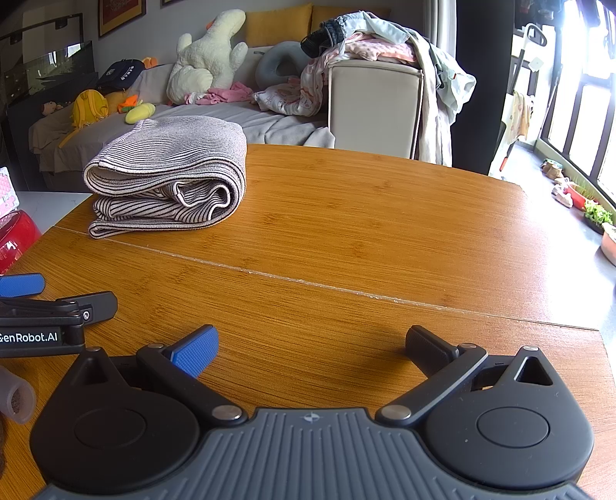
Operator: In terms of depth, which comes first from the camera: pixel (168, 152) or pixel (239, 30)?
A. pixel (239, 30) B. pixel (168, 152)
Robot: B
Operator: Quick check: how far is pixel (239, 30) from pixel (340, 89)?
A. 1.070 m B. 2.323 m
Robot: A
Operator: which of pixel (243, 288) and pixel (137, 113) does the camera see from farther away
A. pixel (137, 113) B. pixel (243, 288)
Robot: A
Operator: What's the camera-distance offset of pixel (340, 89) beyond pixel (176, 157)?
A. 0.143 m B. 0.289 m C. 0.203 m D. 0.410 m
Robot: D
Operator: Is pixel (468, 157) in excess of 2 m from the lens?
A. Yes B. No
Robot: B
